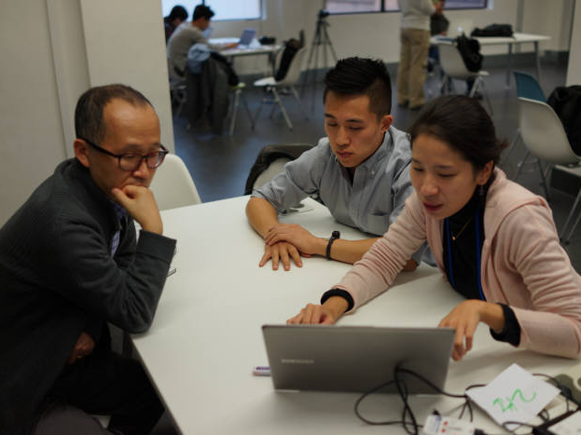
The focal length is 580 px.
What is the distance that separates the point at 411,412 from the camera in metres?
1.06

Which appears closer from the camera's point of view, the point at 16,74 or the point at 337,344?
the point at 337,344

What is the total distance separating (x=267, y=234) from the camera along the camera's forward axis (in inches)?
74.2

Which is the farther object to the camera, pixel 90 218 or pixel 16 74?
pixel 16 74

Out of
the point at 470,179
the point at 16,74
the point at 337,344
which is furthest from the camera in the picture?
the point at 16,74

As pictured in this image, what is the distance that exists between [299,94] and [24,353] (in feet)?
25.0

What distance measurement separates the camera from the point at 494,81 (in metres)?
9.22

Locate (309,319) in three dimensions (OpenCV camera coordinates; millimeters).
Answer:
(42, 231, 1313)

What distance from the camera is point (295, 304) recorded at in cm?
149

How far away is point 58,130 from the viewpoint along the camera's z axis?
10.7 ft

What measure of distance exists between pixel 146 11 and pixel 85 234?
2.25 meters

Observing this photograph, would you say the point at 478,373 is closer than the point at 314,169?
Yes

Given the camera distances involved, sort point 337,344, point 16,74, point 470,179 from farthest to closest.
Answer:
point 16,74, point 470,179, point 337,344

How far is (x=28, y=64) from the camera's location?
10.1ft

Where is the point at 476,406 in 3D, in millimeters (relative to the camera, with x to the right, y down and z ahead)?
(342, 349, 1066)

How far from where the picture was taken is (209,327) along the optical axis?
1397mm

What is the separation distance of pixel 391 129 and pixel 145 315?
40.8 inches

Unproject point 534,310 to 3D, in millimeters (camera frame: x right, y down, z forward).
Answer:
(556, 212, 1317)

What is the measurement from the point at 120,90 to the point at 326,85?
0.67 metres

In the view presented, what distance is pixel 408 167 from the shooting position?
185cm

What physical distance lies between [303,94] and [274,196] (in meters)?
6.72

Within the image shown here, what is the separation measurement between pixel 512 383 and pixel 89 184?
1033 mm

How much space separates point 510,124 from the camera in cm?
642
